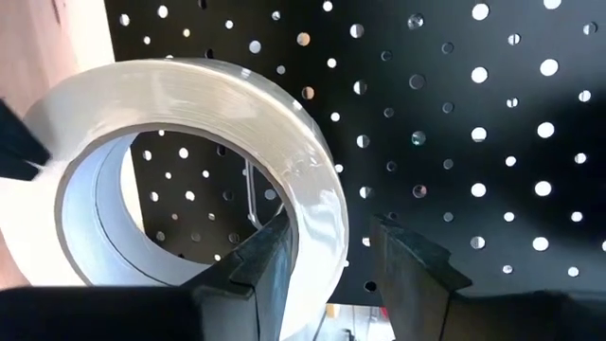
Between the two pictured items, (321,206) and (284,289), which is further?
(321,206)

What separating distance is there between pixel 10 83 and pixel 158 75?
0.11 meters

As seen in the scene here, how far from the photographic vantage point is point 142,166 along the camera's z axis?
19.2 centimetres

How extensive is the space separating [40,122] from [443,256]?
120 mm

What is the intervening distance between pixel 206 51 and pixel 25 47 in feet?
0.29

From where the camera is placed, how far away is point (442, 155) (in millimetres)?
150

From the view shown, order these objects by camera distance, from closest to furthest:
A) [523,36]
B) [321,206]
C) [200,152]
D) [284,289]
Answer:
[284,289] < [321,206] < [523,36] < [200,152]

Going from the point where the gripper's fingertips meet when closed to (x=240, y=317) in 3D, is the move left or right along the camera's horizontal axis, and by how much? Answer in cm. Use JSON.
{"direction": "left", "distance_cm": 2.0}

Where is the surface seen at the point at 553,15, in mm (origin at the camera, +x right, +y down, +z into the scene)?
(108, -68, 132)

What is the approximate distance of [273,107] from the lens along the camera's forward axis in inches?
3.82

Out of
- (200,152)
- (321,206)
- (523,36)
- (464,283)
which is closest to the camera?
(464,283)

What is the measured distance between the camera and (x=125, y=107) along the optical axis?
94mm

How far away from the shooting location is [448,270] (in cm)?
6.5

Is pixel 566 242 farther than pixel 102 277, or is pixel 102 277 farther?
pixel 566 242

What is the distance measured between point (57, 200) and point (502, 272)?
7.65 inches

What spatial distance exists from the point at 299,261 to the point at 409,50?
0.11 metres

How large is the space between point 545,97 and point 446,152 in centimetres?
4.8

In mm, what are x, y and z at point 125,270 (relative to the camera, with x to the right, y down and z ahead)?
(-75, 41, 127)

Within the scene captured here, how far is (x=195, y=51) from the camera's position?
0.539ft

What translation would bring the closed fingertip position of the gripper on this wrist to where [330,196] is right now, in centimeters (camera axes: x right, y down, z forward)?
(-0.2, -1.0, -0.3)

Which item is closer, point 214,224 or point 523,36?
point 523,36

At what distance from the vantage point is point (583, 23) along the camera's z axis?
5.13 inches

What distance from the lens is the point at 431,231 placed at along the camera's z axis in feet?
0.52

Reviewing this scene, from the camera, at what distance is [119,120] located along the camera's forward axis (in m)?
0.10

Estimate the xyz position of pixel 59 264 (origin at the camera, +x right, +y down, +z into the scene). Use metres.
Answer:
(-0.087, 0.033, 0.107)

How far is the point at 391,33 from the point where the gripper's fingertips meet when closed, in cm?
9.6

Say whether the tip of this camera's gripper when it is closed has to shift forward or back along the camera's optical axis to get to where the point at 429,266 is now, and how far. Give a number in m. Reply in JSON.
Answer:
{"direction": "back", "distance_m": 0.041}
